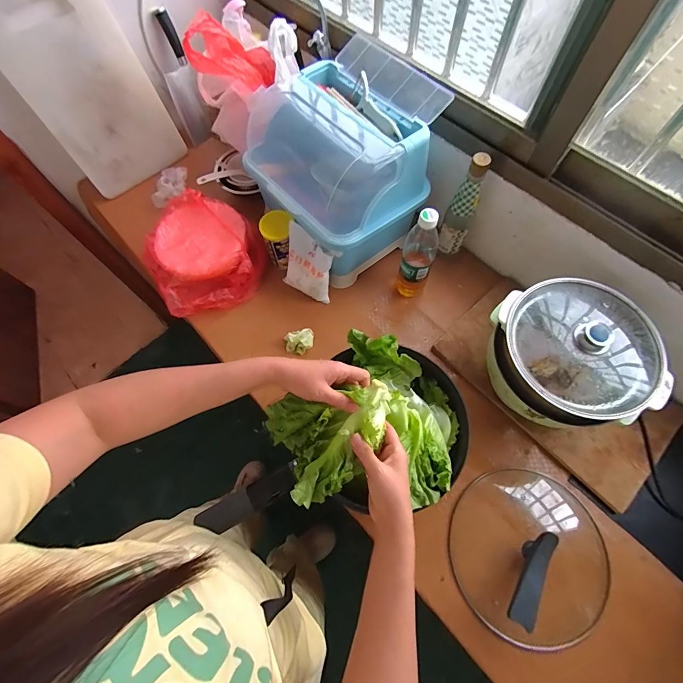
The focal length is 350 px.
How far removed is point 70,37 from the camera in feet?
2.520

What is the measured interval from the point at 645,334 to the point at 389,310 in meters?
0.452

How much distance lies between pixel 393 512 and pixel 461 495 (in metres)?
0.305

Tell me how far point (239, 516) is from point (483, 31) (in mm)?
977

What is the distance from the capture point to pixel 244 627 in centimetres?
30.7

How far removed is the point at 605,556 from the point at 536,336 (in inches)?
15.78

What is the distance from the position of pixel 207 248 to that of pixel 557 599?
94.6 centimetres

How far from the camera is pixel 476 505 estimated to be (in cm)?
64.8

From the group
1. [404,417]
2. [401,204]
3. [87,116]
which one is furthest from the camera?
[87,116]

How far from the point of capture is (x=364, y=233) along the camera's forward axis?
0.687 meters

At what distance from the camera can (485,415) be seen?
705 millimetres

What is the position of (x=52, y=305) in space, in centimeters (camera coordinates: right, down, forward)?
(-145.1, -18.3, 176.2)

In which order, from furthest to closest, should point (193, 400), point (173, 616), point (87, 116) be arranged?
point (87, 116) > point (193, 400) > point (173, 616)

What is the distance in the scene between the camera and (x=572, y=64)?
0.502 metres

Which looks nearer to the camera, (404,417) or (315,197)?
(404,417)

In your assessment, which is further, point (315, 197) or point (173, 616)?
point (315, 197)

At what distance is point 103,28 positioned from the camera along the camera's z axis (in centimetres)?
80.3

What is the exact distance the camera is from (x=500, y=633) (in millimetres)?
555

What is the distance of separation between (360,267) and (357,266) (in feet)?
0.050

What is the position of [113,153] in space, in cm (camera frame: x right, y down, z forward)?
(-59.0, -48.7, 90.8)

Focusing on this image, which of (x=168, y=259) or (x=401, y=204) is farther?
(x=168, y=259)

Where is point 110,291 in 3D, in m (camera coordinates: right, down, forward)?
(-1.196, -0.257, 1.817)

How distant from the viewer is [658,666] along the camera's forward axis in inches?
21.92
